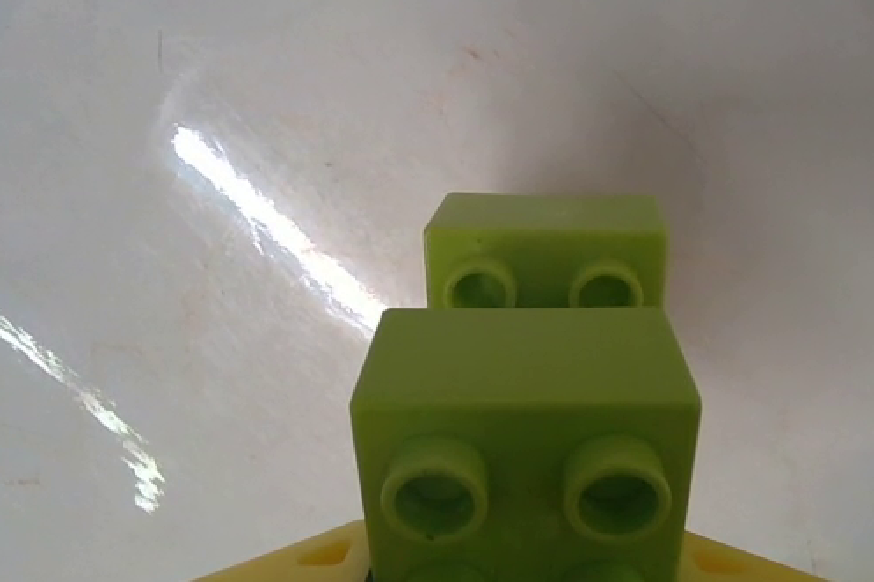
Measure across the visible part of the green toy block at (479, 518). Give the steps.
Actual span ≈ 3.2 cm
Opposite edges: (366, 518), (683, 518)
Apparent span = 683 - 366 = 317 px
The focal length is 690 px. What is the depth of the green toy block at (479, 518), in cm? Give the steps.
Distance from the camera = focal length * actual span / apparent span = 690 * 3.2 / 317 = 7.0 cm
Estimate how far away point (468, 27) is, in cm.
13.3
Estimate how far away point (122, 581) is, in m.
0.20
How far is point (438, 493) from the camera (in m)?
0.07
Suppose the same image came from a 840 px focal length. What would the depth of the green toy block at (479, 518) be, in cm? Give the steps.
Distance from the camera = focal length * actual span / apparent span = 840 * 3.2 / 317 = 8.5 cm
